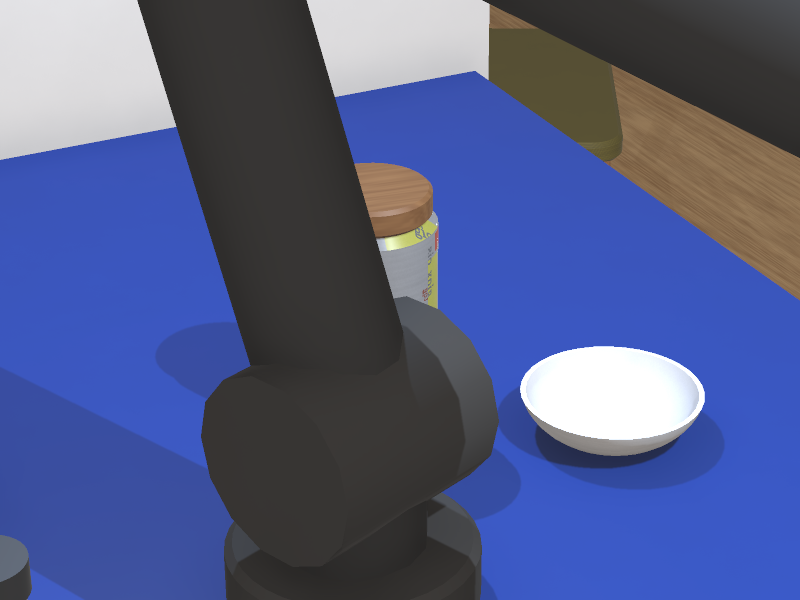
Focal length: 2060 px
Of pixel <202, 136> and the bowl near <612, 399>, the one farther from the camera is the bowl near <612, 399>.
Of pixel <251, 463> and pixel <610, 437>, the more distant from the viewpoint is pixel <610, 437>.
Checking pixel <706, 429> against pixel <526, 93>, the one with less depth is pixel <706, 429>.
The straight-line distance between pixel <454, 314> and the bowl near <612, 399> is 14.0cm.
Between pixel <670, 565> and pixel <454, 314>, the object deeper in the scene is pixel <454, 314>.
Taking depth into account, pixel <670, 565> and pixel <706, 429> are 13.4cm apart.
